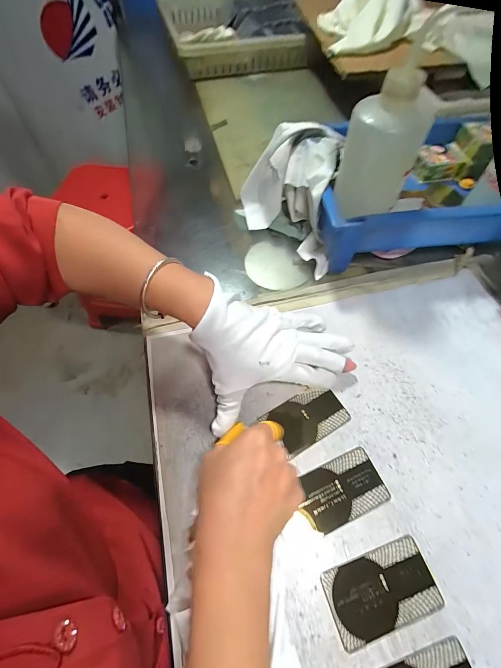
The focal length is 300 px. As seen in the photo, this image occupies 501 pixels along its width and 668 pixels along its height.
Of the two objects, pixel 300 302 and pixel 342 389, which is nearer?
pixel 342 389

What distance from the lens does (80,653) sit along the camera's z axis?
0.139 m

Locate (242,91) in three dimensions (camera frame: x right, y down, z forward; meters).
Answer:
(-0.020, -0.609, 0.759)

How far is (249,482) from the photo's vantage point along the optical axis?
21.0 cm

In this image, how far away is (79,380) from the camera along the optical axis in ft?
3.801

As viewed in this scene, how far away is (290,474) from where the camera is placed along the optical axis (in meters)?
0.230

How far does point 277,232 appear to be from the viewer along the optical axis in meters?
0.454

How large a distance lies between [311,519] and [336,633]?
0.241 feet

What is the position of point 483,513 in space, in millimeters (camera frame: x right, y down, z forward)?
(206, 159, 267)

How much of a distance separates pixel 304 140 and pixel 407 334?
0.880ft

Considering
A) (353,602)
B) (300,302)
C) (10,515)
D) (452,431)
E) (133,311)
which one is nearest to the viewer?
(10,515)

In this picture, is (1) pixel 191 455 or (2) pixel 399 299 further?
(2) pixel 399 299

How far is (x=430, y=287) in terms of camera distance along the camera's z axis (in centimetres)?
38.9

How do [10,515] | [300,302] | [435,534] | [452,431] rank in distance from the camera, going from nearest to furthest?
[10,515] < [435,534] < [452,431] < [300,302]

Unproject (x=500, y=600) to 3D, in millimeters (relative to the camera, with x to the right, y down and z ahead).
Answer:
(197, 211, 239)

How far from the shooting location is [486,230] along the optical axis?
37.1cm

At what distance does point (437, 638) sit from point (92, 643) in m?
0.242

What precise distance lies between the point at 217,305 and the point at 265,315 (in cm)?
5.5

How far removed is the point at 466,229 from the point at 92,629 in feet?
1.591

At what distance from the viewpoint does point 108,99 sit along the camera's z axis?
3.908ft

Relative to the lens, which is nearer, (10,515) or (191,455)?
(10,515)

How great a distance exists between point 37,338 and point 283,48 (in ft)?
4.238

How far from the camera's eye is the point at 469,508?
10.57 inches
